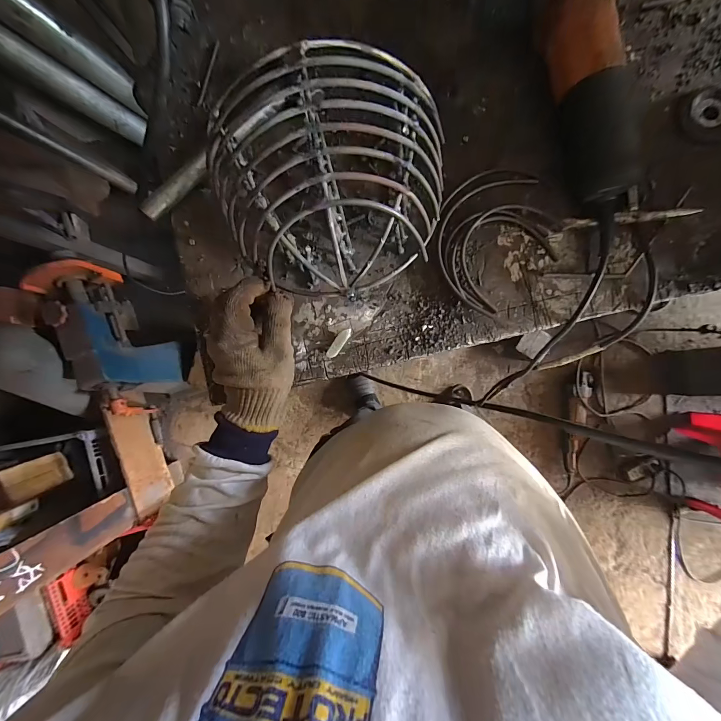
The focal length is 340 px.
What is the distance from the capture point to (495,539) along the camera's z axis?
23.7 centimetres

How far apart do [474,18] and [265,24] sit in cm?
24.4

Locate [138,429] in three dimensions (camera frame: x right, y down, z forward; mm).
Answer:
(-756, 236, 1143)

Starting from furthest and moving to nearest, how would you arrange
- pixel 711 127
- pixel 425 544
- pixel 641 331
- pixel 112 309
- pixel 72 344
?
pixel 641 331, pixel 112 309, pixel 72 344, pixel 711 127, pixel 425 544

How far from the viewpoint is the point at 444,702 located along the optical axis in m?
0.151

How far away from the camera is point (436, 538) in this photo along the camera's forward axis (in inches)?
9.13

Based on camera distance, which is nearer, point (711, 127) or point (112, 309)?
point (711, 127)

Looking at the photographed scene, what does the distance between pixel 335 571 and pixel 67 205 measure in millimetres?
1138

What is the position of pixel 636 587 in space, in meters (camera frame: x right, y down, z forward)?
(0.991, 0.814, 1.208)

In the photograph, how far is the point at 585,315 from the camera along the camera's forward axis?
37.8 centimetres

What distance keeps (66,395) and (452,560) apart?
1222 mm

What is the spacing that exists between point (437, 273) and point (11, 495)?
1.373 metres

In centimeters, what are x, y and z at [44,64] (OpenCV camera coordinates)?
(-70.9, -66.4, 75.4)

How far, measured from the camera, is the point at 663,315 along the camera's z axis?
1152 mm

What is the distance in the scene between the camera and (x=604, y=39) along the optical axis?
30.8 centimetres

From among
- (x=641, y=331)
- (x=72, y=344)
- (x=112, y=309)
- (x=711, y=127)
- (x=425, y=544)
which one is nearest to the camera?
(x=425, y=544)

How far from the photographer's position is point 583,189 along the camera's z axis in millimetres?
355

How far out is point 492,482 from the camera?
0.267 metres

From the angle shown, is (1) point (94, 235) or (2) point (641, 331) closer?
(1) point (94, 235)

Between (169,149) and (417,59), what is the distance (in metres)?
0.313

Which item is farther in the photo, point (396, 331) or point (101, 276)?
point (101, 276)

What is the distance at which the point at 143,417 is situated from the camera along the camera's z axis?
3.816 ft

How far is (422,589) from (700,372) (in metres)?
1.303
